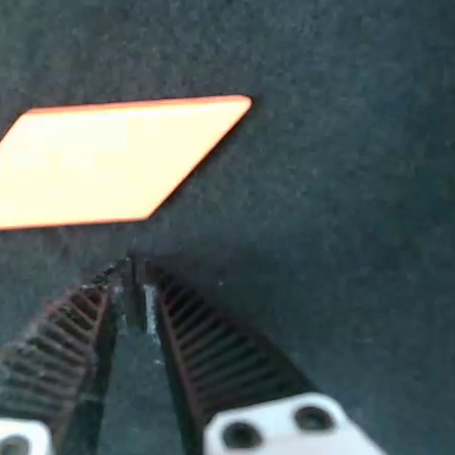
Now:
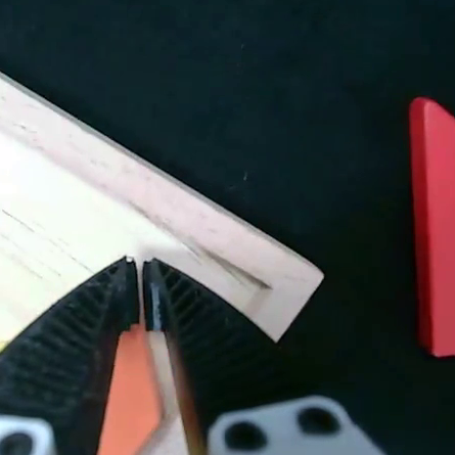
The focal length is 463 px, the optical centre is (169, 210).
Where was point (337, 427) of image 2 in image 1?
on the gripper
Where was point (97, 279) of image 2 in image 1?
on the gripper
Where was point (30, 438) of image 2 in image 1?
on the gripper
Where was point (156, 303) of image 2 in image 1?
on the gripper
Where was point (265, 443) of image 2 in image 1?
on the gripper
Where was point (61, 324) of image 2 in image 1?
on the gripper
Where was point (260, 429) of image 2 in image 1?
on the gripper
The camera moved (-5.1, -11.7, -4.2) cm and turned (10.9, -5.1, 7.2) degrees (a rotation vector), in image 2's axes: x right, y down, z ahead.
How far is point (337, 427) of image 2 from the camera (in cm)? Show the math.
In image 1: it moves with the camera, so can't triangulate
Depth by eye ≈ 7.5 cm
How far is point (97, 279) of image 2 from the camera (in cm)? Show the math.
In image 1: it moves with the camera, so can't triangulate
Depth by eye ≈ 11.9 cm
